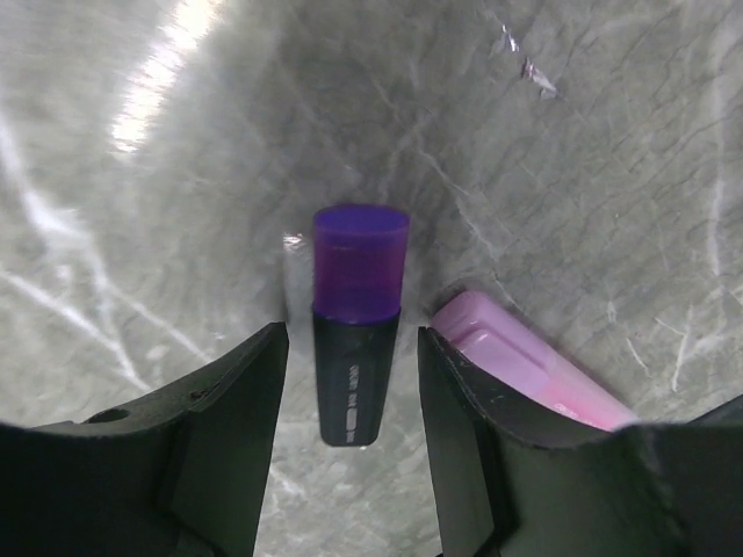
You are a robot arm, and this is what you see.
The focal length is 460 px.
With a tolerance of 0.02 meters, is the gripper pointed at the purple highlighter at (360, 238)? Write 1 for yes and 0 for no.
0

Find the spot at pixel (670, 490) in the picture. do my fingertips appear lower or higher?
Higher

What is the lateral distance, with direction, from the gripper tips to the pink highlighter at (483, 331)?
Right by 0.042 meters

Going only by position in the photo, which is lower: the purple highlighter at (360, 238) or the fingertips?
The fingertips

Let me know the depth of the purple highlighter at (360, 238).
Approximately 0.118 meters

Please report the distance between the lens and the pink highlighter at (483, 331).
Approximately 0.145 meters

